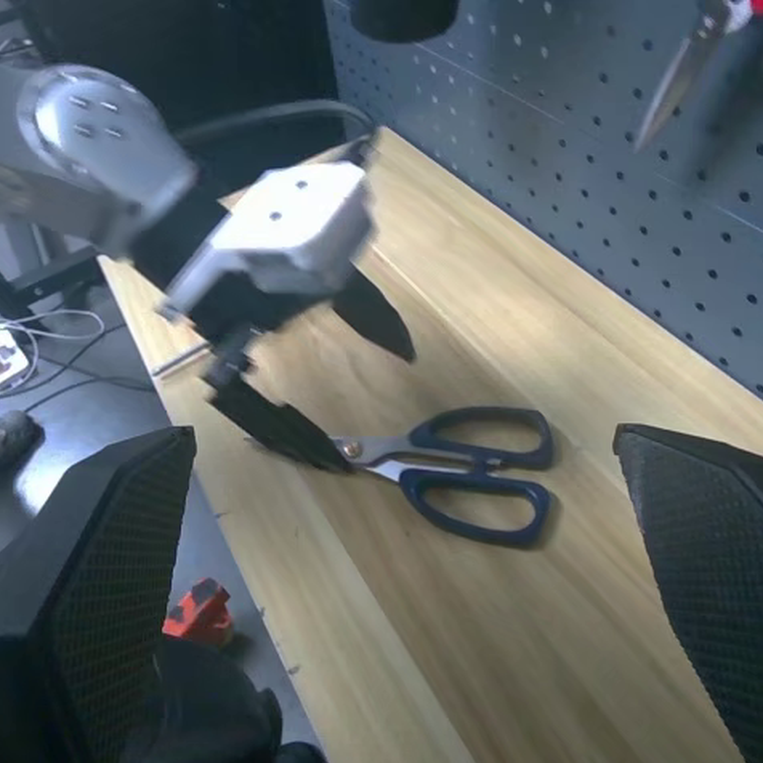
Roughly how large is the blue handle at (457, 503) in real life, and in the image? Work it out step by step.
Real span ≈ 7.2 cm
Opposite edges: (406, 495), (545, 518)
Apparent span = √((545 - 406)² + (518 - 495)²) = 141 px
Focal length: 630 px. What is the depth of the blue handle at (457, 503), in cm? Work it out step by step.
Distance from the camera = focal length × real span / apparent span = 630 × 7.2 / 141 = 32.2 cm
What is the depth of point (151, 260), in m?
0.259
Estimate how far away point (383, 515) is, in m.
0.339
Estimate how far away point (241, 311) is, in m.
0.264
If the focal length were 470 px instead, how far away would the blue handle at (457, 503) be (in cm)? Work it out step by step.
Distance from the camera = focal length × real span / apparent span = 470 × 7.2 / 141 = 24.0 cm
